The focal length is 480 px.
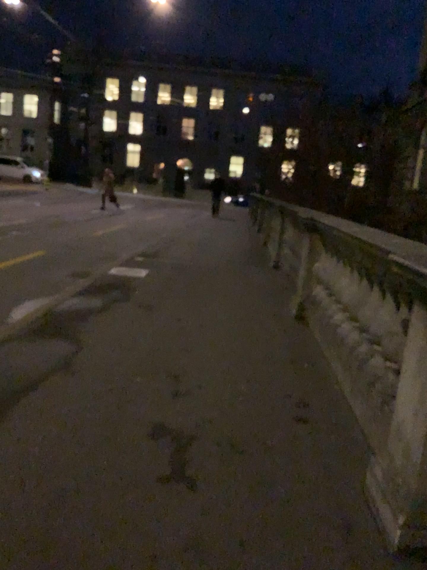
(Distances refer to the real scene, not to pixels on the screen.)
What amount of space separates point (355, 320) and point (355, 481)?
126cm

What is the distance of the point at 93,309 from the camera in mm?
4734

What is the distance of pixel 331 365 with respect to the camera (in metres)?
3.47

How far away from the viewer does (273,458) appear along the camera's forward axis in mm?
2328

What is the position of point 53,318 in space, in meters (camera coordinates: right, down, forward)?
(-1.47, 0.37, 4.40)

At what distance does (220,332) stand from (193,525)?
247 centimetres

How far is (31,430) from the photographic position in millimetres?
2439

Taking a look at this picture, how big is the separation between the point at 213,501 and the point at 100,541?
1.59ft

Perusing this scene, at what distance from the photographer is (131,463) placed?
2199mm

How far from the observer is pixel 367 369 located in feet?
9.22

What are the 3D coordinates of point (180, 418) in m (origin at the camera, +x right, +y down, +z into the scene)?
(-0.18, 0.78, 2.65)

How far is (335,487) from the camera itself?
214 cm

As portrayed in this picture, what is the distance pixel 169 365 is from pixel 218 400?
634 millimetres

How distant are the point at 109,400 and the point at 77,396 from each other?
195 millimetres

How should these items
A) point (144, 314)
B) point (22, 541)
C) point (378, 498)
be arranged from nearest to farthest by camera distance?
point (22, 541) < point (378, 498) < point (144, 314)

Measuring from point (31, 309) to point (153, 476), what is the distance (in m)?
3.09

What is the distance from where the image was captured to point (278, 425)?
2.66 m

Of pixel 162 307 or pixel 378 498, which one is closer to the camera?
pixel 378 498

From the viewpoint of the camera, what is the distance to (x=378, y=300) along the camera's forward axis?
2.85 m

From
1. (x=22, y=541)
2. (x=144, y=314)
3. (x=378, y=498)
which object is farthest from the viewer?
(x=144, y=314)

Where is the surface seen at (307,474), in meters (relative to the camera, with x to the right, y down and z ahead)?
(0.44, 0.91, 2.22)

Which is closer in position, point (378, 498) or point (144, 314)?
point (378, 498)
